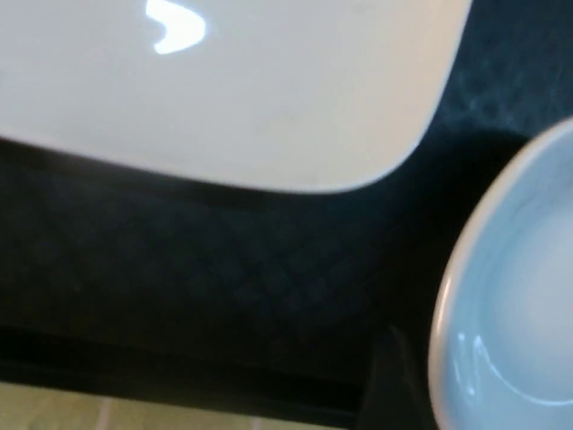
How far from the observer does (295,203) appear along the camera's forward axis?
0.161 meters

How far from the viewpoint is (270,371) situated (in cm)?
16.4

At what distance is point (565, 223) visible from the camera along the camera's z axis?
184mm

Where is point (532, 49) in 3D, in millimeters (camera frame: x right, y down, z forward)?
(82, -55, 181)

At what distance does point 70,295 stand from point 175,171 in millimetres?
45

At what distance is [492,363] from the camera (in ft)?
0.604

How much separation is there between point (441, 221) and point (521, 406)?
0.237 ft

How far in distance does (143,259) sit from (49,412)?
0.164 feet

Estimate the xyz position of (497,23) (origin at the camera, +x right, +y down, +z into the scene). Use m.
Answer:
(0.068, -0.062, 0.176)

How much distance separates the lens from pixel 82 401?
15.5 cm

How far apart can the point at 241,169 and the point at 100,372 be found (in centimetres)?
7.0

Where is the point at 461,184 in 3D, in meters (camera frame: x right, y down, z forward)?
(0.057, -0.010, 0.176)

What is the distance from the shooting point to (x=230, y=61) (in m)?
0.154

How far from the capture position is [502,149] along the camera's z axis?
0.180m

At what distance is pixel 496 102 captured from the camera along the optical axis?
0.178m

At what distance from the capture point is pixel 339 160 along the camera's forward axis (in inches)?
6.26

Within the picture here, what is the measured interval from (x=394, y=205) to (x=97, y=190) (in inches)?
3.46

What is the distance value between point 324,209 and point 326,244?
1.1 centimetres
